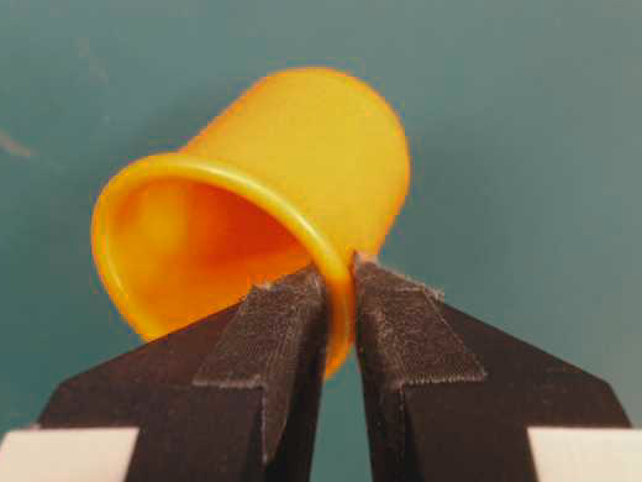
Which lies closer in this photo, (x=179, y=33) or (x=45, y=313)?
(x=179, y=33)

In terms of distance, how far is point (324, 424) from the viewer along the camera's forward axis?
30.1 cm

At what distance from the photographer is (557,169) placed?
25.8cm

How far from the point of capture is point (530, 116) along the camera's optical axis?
25.6cm

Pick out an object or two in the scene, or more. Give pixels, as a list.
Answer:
- cup [298, 157]

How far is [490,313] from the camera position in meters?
0.280

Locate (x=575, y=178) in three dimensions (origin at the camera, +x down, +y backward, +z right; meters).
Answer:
(-0.020, -0.257, 0.084)

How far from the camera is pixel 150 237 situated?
177 mm

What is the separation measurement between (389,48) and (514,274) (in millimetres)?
88

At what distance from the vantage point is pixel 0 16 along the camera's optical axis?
28.4 cm

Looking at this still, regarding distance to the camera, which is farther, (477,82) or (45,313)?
(45,313)

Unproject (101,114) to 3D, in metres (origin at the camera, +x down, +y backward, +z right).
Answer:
(-0.047, -0.292, -0.081)

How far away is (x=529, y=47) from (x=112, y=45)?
0.145 m

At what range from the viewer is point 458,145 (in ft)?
0.867

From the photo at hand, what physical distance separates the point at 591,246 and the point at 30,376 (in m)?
0.236

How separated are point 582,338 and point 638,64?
96mm

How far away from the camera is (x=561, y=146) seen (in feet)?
0.839
